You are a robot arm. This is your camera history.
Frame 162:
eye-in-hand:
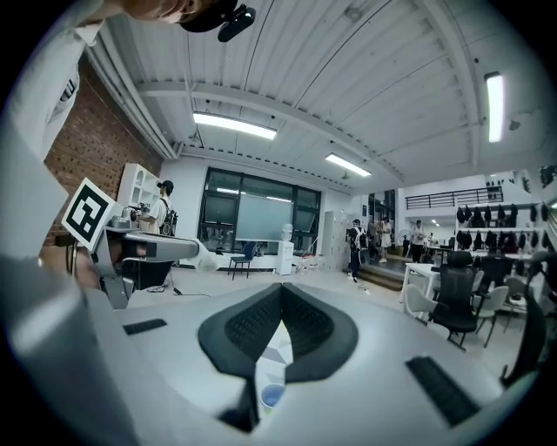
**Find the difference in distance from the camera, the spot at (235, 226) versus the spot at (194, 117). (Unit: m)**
2.10 metres

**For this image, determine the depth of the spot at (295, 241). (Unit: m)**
4.19 metres

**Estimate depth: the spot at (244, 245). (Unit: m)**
3.52 metres

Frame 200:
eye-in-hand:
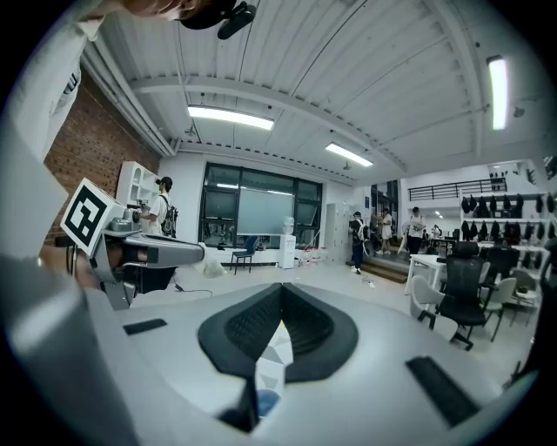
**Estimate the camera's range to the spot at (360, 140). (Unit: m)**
1.90 metres

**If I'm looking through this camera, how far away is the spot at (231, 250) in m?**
3.11 metres

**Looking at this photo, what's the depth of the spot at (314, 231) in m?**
4.30 metres

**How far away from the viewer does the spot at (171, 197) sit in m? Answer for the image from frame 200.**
2.56 metres

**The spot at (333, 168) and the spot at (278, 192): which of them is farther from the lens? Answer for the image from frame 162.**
The spot at (278, 192)

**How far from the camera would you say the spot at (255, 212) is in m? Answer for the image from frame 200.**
3.56 metres

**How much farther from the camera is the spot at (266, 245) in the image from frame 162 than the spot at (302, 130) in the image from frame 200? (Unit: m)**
1.60 metres

